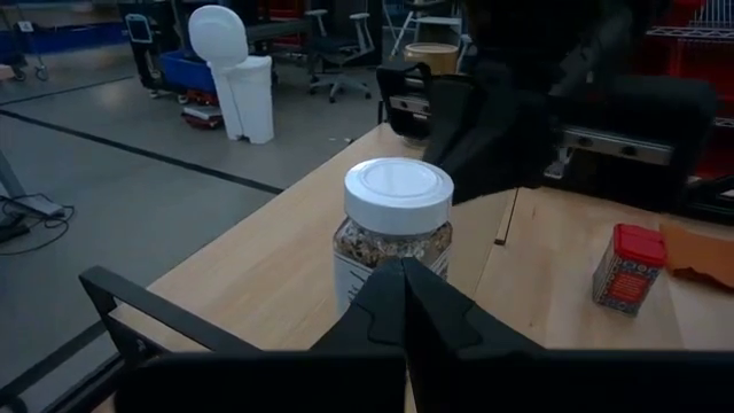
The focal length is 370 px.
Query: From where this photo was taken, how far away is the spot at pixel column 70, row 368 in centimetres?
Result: ~121 centimetres
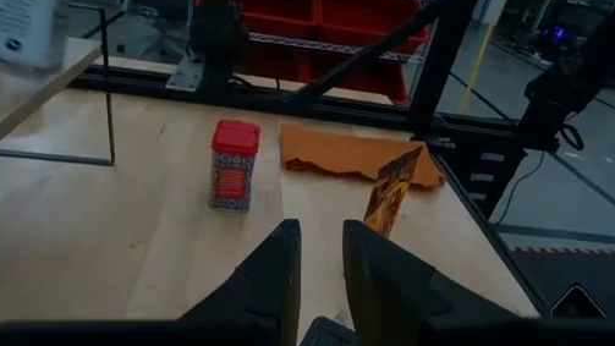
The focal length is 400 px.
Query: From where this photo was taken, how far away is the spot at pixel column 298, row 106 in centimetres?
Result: ~67 centimetres
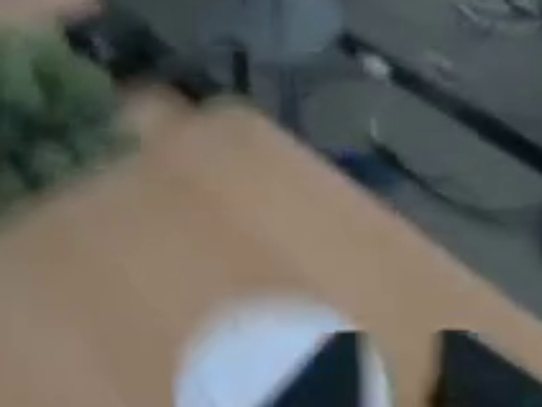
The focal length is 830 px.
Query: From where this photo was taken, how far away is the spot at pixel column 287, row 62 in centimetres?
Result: ~197 centimetres
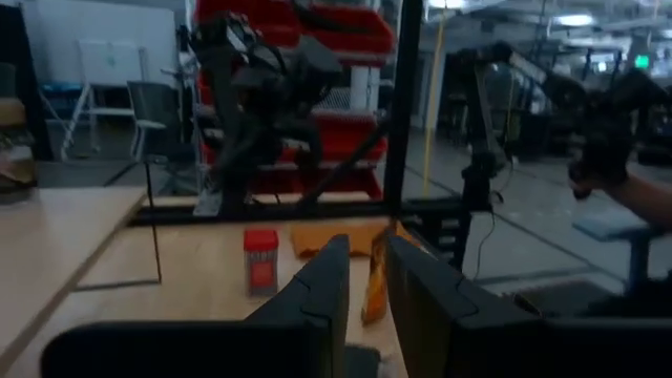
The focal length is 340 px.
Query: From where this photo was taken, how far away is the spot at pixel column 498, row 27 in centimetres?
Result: ~455 centimetres
